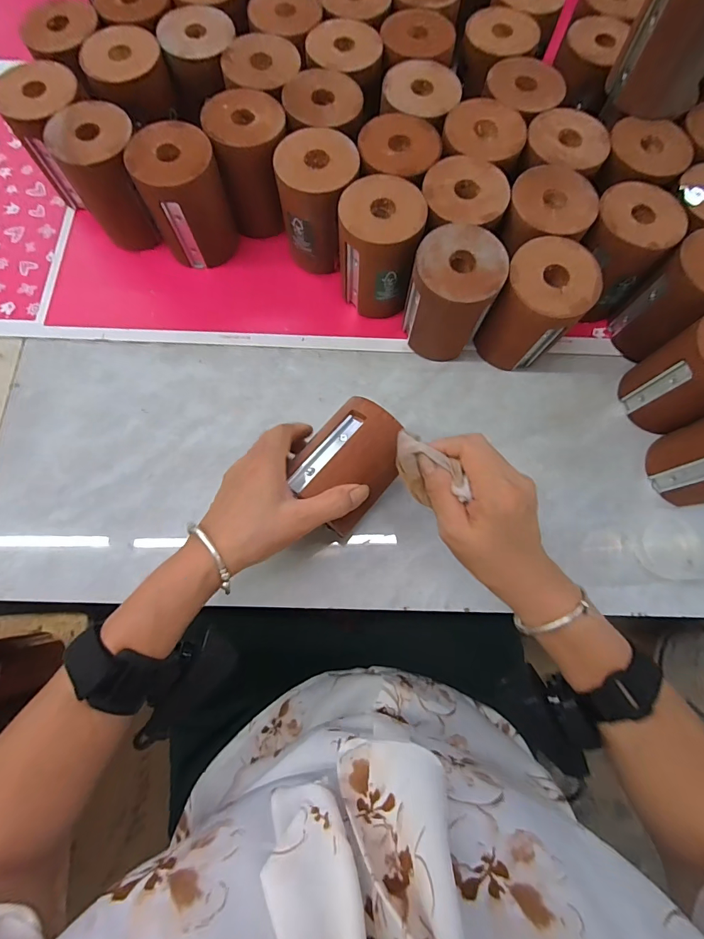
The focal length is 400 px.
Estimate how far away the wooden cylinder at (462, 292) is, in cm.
38.8
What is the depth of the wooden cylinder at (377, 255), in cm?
40.0
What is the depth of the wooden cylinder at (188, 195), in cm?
41.6
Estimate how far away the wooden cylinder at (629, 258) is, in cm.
39.9
